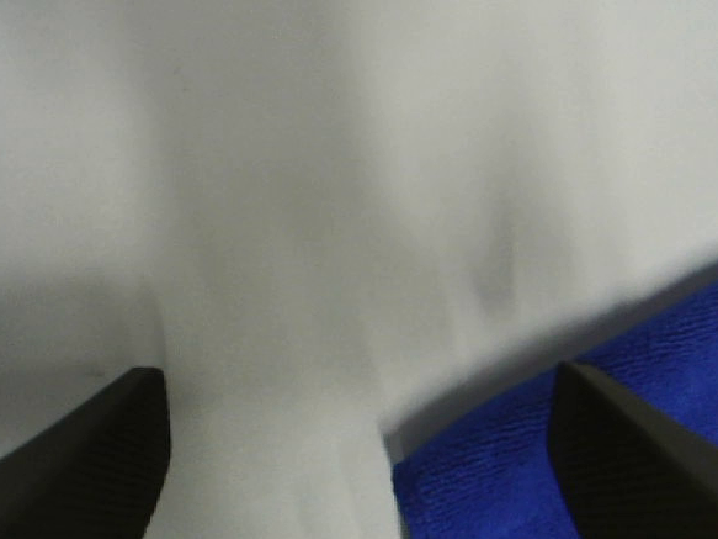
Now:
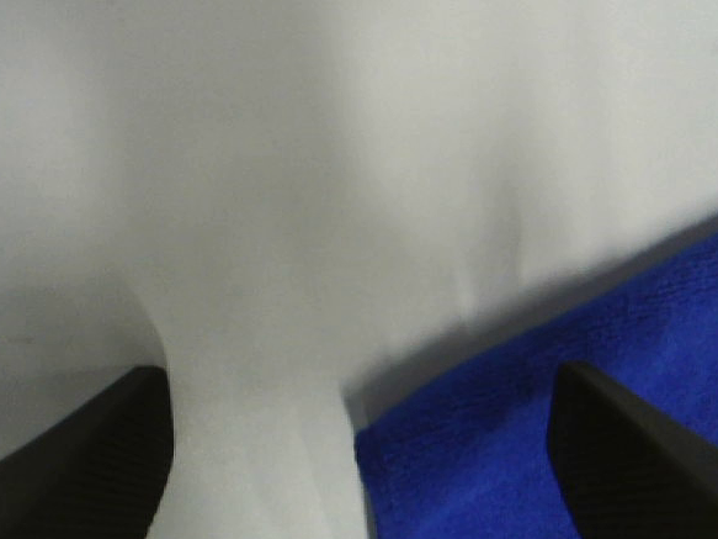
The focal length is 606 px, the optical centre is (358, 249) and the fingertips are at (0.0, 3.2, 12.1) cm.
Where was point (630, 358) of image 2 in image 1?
[654, 394]
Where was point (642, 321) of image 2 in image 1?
[664, 358]
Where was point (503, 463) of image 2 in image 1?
[534, 497]
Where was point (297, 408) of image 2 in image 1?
[336, 440]
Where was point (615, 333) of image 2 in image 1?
[638, 370]
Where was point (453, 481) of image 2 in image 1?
[487, 515]
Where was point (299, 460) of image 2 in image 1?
[338, 490]
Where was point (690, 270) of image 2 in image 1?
[709, 308]
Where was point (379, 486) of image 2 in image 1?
[416, 518]
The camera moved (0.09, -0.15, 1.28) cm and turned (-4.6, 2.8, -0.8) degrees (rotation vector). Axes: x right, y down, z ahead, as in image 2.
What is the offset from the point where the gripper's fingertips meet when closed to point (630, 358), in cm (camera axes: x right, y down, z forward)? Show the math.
Same point in image 1: (654, 394)
Lens distortion: small
With the camera's turn undone = (654, 394) rotated by (4.6, -2.8, 0.8) degrees = (612, 345)
Shift in x = 612 - 630 = -18 px
Pixels from centre = 612 - 358 = 254 px
Depth = (focal length × move right - pixels from centre × move ahead) / shift = (606 × 0.09 - 254 × 1.28) / (-18) = (54.54 - 325.12) / (-18) = -270.58 / (-18) = 15.0 cm
Right of the camera = (x - centre x) × depth / focal length = (630 - 358) × 15.0 / 606 = 6.7 cm
Down from the camera = (y - centre y) × depth / focal length = (358 - 249) × 15.0 / 606 = 2.7 cm
From the fingertips = (right, down, depth) - fingertips = (6.7, 2.7, 15.0) - (0.0, 3.2, 12.1) = (6.7, -0.5, 2.9) cm
If I closed now, would that point be between the fingertips? no
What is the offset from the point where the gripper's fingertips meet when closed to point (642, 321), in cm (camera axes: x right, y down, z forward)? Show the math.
Same point in image 1: (664, 358)
Lens distortion: small
With the camera's turn undone = (664, 358) rotated by (4.6, -2.8, 0.8) degrees = (623, 310)
Shift in x = 623 - 642 = -19 px
Pixels from centre = 623 - 358 = 265 px
Depth = (focal length × move right - pixels from centre × move ahead) / shift = (606 × 0.09 - 265 × 1.28) / (-19) = (54.54 - 339.2) / (-19) = -284.66 / (-19) = 15.0 cm
Right of the camera = (x - centre x) × depth / focal length = (642 - 358) × 15.0 / 606 = 7.0 cm
Down from the camera = (y - centre y) × depth / focal length = (321 - 249) × 15.0 / 606 = 1.8 cm
From the fingertips = (right, down, depth) - fingertips = (7.0, 1.8, 15.0) - (0.0, 3.2, 12.1) = (7.0, -1.4, 2.9) cm
If I closed now, would that point be between the fingertips? no
